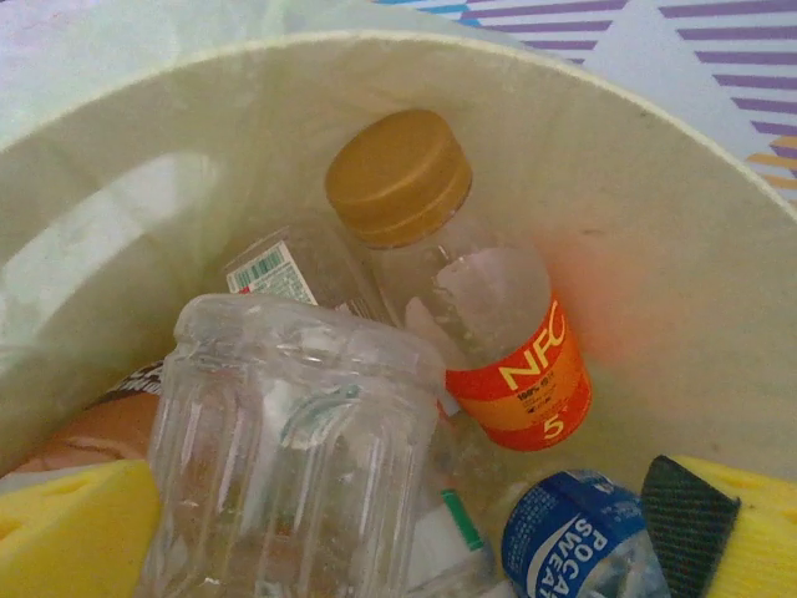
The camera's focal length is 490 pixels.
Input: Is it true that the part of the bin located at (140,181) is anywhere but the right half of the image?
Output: Yes
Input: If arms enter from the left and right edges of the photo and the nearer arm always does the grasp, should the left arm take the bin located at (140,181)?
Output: Yes
